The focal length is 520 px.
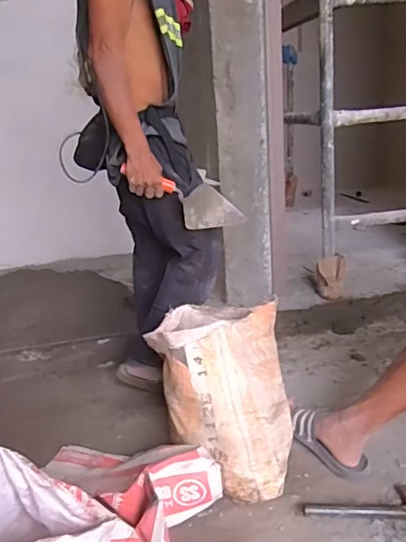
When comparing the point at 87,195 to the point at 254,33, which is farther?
the point at 87,195

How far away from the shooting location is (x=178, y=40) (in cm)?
131.3

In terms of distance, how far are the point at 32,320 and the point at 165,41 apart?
134.4 cm

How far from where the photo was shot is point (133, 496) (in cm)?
99.2

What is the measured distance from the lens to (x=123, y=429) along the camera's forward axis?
142.4cm

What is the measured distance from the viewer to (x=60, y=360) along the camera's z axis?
175.3cm

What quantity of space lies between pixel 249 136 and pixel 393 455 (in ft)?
4.075

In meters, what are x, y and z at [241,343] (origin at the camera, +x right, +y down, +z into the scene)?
(0.091, 0.172, 1.227)

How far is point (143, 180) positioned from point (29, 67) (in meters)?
1.566

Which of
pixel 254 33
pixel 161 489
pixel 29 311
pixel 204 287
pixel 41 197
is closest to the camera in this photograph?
pixel 161 489

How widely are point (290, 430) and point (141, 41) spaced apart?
38.28 inches

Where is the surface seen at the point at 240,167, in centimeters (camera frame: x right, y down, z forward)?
(14.5, -39.8, 199.7)

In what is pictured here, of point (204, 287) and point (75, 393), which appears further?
point (75, 393)

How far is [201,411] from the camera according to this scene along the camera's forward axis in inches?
45.05

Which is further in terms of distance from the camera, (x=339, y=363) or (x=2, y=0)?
(x=2, y=0)

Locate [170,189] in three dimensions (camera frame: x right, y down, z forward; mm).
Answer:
(-77, -195, 1239)

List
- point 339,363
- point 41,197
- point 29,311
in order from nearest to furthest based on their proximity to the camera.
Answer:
point 339,363 < point 29,311 < point 41,197

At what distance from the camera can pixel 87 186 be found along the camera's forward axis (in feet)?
8.744

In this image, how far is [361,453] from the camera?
46.58 inches

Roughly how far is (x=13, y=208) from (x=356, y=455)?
2091 mm

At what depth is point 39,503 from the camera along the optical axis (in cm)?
77.2

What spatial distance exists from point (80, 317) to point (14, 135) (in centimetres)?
100.0

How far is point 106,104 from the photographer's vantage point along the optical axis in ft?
3.850
